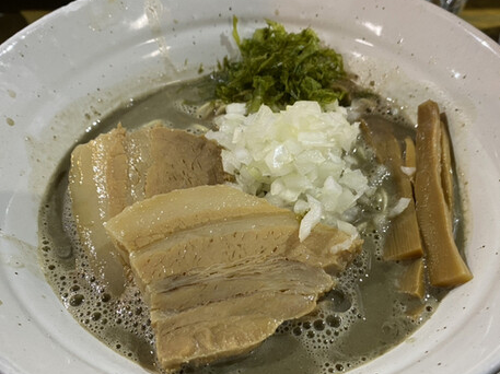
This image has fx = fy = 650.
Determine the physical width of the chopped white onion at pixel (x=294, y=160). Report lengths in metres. 0.063 m wide.
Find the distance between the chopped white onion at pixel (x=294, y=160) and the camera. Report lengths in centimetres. I'd estimate 24.5 cm.
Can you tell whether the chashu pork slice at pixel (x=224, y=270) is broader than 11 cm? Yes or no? no
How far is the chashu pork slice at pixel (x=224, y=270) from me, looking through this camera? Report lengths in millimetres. Roughly 218 mm from the viewpoint.
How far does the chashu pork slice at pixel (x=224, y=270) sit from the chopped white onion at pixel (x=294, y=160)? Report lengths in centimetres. Close to 5.4 cm.
